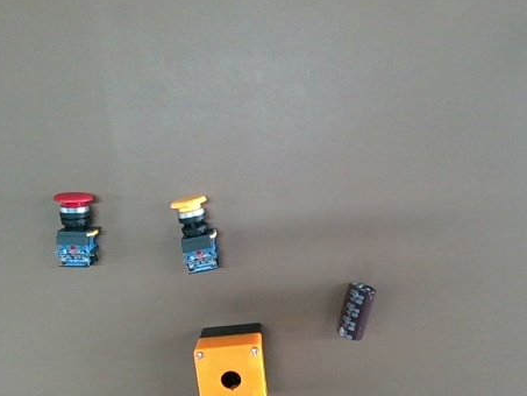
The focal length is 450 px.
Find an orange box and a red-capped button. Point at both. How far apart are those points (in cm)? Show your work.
Orange box: at (229, 352), depth: about 48.1 cm
Red-capped button: at (66, 198), depth: about 47.1 cm
Offset in the image plane: about 23.6 cm
Depth offset = 48.1 - 47.1 = 1.0 cm
Total distance = sqrt(offset in the image plane^2 + depth offset^2) = sqrt(23.6^2 + 1.0^2) = 23.6 cm
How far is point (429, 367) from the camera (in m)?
0.562
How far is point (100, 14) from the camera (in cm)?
45.0
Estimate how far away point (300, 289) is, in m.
0.530
